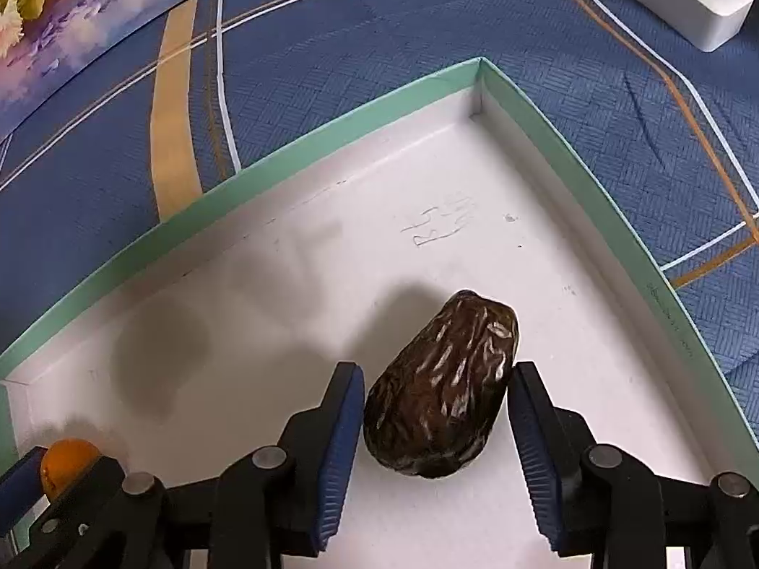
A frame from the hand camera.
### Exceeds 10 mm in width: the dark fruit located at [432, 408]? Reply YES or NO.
YES

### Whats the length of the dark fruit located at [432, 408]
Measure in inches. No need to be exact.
2 in

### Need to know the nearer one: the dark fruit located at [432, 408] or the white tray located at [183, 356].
the dark fruit

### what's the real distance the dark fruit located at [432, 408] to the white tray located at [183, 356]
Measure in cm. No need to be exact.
11 cm

